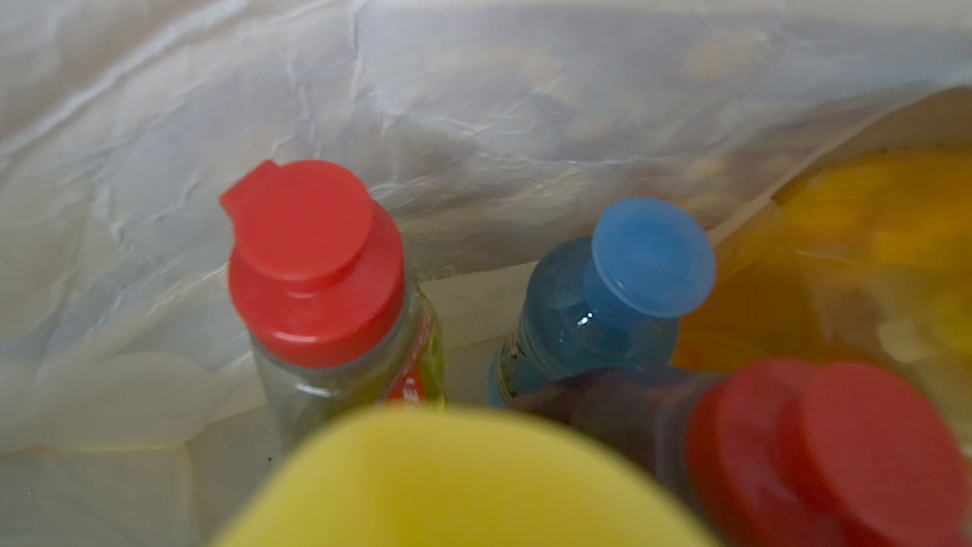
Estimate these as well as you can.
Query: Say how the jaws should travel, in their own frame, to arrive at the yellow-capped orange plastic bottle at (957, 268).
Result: 0.106 m to the right, 0.036 m up and 0.023 m forward
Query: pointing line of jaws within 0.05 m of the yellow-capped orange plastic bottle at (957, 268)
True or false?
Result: false
